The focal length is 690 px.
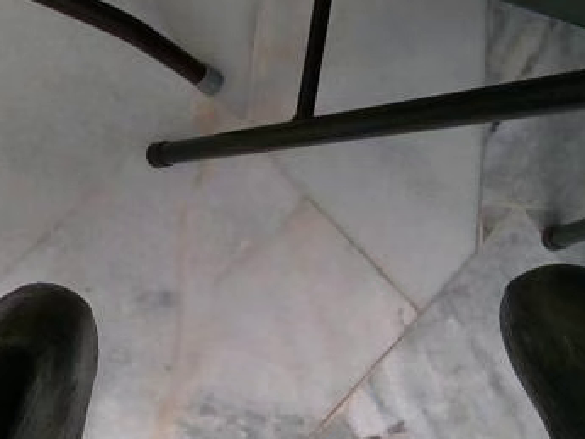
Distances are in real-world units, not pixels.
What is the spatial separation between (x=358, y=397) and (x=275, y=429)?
91 millimetres

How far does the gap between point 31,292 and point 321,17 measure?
1.758 ft

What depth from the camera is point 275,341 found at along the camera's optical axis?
667 mm

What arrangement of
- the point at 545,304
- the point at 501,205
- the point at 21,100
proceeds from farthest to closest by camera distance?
1. the point at 501,205
2. the point at 21,100
3. the point at 545,304

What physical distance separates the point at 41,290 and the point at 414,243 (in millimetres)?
647

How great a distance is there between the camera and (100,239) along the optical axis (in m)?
0.627

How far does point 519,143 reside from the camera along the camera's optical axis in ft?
2.519

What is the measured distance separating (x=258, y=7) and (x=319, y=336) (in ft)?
1.070

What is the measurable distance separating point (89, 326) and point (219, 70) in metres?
0.598

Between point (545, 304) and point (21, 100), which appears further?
point (21, 100)

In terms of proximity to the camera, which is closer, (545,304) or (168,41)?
(545,304)

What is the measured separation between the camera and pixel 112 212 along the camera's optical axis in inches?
24.90

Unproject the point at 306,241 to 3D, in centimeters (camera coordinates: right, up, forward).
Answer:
(1.2, -2.2, 68.7)

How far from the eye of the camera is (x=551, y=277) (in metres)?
0.097

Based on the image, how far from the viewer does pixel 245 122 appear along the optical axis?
677mm

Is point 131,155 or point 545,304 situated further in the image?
point 131,155

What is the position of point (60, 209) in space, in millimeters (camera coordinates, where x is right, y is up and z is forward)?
(-214, 10, 618)

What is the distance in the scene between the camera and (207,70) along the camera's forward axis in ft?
2.179

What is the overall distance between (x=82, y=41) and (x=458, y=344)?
0.478 m

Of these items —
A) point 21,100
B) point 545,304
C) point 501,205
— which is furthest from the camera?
point 501,205

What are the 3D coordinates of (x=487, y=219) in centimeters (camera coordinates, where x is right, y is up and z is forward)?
(20.2, -0.1, 75.1)

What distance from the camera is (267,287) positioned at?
0.670 m

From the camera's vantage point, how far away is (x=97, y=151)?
62.9cm
